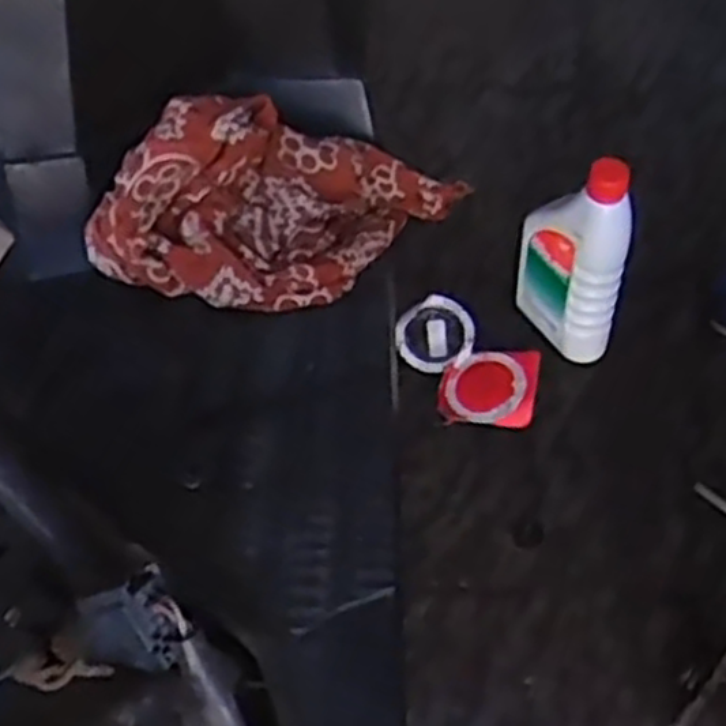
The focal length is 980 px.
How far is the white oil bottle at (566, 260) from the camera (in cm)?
79.0
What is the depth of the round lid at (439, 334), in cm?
84.5
